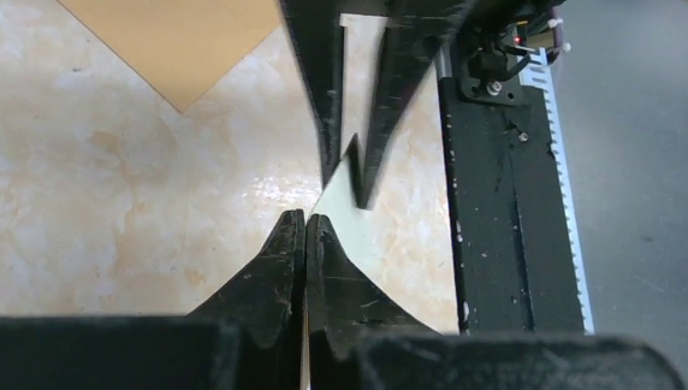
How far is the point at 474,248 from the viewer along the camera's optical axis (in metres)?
0.448

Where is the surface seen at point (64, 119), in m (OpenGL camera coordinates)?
(-0.194, 0.052, -0.342)

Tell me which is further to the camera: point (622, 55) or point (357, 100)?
point (622, 55)

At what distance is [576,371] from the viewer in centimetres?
3.3

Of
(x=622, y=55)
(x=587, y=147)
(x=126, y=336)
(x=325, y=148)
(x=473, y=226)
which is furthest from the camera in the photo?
(x=622, y=55)

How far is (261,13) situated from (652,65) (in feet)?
1.506

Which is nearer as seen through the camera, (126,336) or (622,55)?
(126,336)

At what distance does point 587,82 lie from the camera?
1.834 feet

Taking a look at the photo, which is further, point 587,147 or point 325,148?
point 587,147

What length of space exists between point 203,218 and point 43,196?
4.14 inches

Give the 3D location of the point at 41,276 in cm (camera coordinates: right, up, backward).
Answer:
(-18.9, -5.1, -31.3)

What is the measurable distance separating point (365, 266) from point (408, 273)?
3.8 centimetres

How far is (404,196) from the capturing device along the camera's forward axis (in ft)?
1.431

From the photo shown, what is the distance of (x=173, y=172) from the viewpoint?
363mm

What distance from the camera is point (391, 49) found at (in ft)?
0.518

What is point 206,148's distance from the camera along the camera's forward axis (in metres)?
0.377

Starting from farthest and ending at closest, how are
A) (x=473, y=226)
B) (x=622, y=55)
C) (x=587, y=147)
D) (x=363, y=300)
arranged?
1. (x=622, y=55)
2. (x=587, y=147)
3. (x=473, y=226)
4. (x=363, y=300)

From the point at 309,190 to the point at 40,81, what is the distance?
0.209 m

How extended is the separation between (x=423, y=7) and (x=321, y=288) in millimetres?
90

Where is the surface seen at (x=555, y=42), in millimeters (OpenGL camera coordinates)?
(221, 161, -554)

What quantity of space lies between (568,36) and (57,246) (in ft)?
1.746

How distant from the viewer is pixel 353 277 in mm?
98

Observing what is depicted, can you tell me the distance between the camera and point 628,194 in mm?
535
